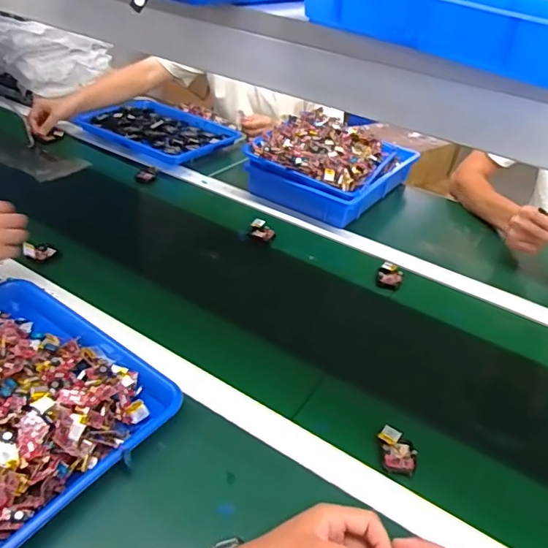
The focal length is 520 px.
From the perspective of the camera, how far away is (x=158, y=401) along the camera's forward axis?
57.4 centimetres

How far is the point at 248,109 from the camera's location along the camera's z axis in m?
1.347

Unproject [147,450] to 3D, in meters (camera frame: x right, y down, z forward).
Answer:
(-0.130, 0.181, 0.529)

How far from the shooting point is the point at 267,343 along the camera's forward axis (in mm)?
1412

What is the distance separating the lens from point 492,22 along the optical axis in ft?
0.910

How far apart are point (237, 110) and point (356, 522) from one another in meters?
1.133

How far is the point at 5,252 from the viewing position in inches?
26.63

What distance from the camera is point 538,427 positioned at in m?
1.097

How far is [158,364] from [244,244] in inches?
24.48

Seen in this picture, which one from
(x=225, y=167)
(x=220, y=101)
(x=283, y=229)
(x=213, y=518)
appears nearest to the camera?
(x=213, y=518)

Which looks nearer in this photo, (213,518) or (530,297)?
(213,518)

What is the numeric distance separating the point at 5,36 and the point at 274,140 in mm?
690

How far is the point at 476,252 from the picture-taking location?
95.5 cm

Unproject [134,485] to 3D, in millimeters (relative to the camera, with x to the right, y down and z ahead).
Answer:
(-135, 205, 501)

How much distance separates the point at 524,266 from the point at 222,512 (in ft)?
2.360

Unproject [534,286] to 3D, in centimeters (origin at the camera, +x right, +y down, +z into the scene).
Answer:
(46.5, 2.3, 92.2)

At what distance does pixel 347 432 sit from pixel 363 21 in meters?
0.424

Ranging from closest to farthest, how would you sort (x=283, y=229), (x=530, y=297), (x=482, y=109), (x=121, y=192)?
(x=482, y=109) < (x=530, y=297) < (x=283, y=229) < (x=121, y=192)

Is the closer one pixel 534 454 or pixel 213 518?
pixel 213 518

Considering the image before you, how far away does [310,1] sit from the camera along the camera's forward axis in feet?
1.182

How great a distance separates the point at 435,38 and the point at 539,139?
91 millimetres

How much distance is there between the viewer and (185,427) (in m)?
0.557

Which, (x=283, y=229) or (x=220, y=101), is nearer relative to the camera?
(x=283, y=229)
